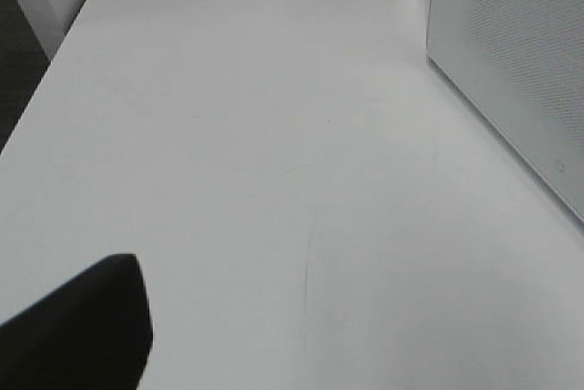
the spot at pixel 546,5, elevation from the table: 139 millimeters
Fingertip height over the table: 249 millimeters
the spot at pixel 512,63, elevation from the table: 78 millimeters
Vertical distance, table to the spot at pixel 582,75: 114 millimeters
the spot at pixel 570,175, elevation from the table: 31 millimeters
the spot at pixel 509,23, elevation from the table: 107 millimeters
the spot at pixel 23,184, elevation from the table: 0 millimeters
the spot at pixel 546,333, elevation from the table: 0 millimeters
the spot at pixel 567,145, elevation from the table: 55 millimeters
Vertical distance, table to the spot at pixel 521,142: 16 millimeters
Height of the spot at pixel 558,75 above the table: 100 millimeters
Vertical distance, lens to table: 360 millimeters
